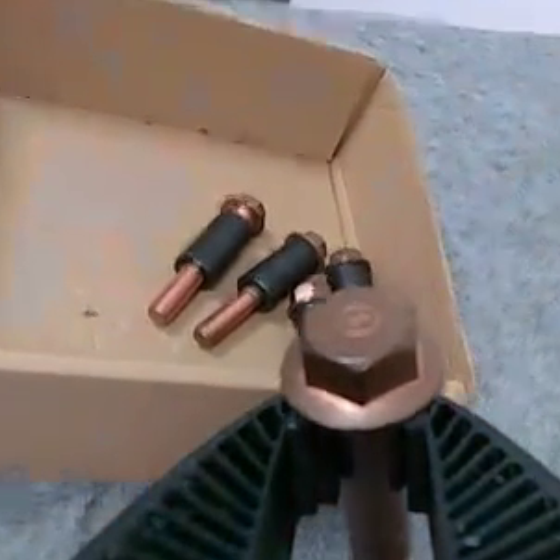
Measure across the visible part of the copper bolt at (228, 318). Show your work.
Real span ≈ 3.4 cm
Edge pixels: (196, 343), (261, 293)
Span in the image = √((261 - 196)² + (343 - 293)²) = 82 px
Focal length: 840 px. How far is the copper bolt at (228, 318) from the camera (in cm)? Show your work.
Distance from the camera = focal length · real span / span in the image = 840 · 3.4 / 82 = 34.8 cm
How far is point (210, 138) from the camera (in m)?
0.423
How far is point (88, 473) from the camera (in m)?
0.286
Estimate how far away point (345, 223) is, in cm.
41.4
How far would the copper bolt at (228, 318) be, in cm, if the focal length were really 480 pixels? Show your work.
Distance from the camera = focal length · real span / span in the image = 480 · 3.4 / 82 = 19.9 cm
